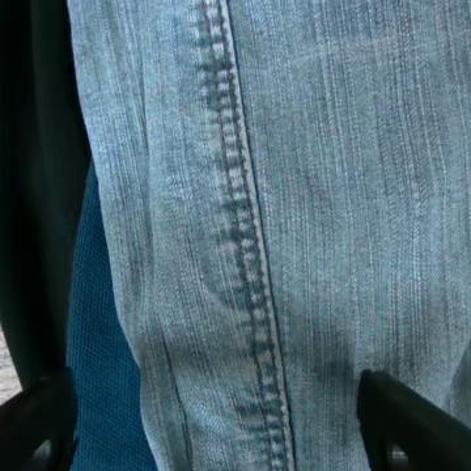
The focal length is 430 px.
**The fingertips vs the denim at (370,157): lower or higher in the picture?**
lower

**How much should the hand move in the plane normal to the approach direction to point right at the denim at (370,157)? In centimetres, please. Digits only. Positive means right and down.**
[3.4, -4.6]

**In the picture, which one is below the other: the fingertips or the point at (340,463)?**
the point at (340,463)

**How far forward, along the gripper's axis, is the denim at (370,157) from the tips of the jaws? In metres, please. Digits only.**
0.028

